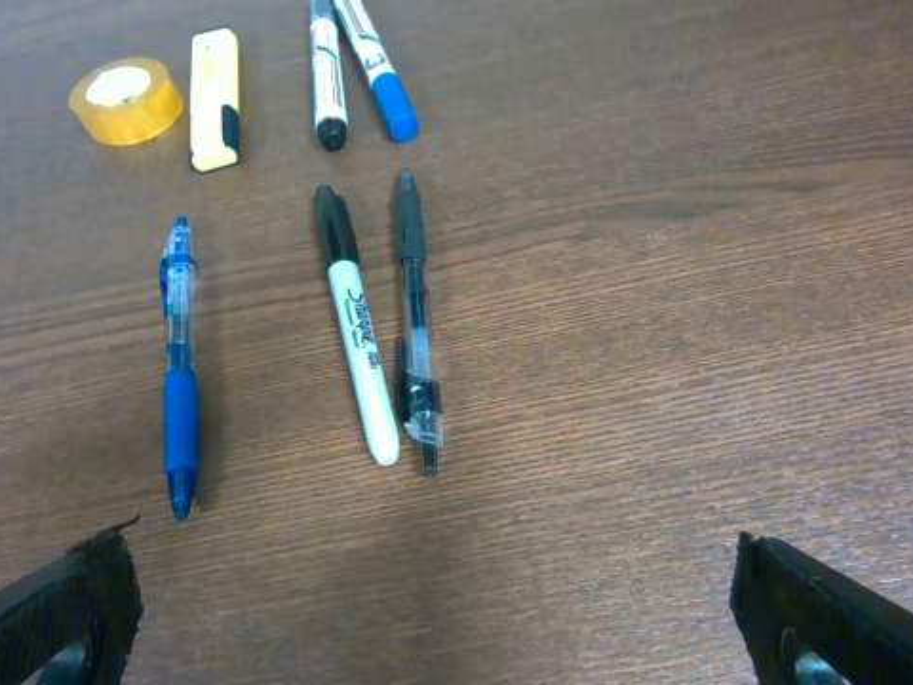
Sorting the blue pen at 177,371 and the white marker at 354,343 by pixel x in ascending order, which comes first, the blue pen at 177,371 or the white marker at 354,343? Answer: the blue pen
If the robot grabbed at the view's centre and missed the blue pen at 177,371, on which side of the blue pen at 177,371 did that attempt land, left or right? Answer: right
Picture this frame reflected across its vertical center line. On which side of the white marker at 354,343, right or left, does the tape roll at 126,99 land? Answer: right
